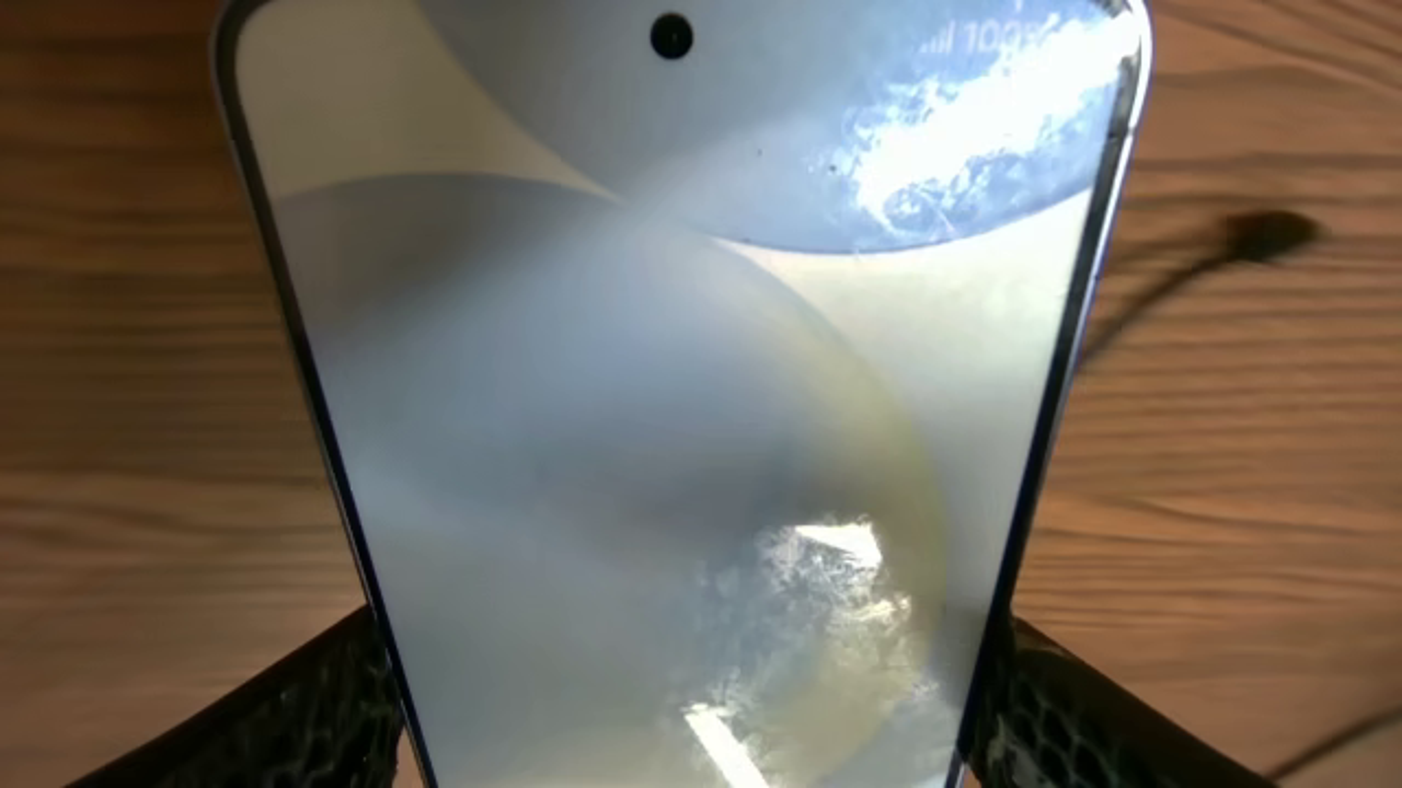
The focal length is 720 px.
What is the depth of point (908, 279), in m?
0.063
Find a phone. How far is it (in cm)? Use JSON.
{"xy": [684, 237], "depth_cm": 6.2}
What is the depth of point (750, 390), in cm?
6.9
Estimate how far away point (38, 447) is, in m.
0.132
